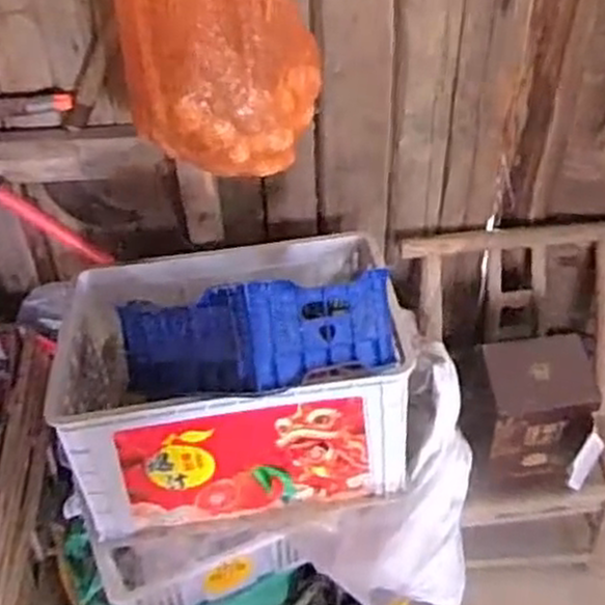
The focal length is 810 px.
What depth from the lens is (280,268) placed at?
1.311m

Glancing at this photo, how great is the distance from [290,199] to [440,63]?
0.337 metres

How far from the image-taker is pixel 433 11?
1110mm

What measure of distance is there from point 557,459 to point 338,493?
42.8 cm

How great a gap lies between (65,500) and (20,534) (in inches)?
8.52

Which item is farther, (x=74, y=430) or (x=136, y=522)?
(x=136, y=522)

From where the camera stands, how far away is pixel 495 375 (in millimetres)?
1341

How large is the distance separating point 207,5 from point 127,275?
51.0 cm

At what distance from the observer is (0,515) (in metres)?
1.169

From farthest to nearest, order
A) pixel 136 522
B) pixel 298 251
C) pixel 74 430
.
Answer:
pixel 298 251 > pixel 136 522 > pixel 74 430

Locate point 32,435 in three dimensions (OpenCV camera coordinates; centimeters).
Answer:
(-42.1, 20.6, 130.9)

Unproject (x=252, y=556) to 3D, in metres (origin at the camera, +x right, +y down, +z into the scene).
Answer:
(-0.071, 0.368, 1.211)

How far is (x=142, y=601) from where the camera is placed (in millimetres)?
1146

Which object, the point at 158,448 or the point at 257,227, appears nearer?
the point at 158,448

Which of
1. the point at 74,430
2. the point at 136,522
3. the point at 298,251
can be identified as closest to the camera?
the point at 74,430

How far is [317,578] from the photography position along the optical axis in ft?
4.286

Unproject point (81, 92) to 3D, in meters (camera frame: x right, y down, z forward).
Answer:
(-0.322, -0.306, 1.185)

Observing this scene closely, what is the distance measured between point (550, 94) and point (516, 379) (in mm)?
465

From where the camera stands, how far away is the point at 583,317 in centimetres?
152.0

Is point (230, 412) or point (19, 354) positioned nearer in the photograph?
point (230, 412)

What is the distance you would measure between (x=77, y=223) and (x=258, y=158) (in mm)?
492

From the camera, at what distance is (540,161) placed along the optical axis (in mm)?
1307

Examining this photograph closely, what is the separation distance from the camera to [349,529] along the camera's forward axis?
1226 mm
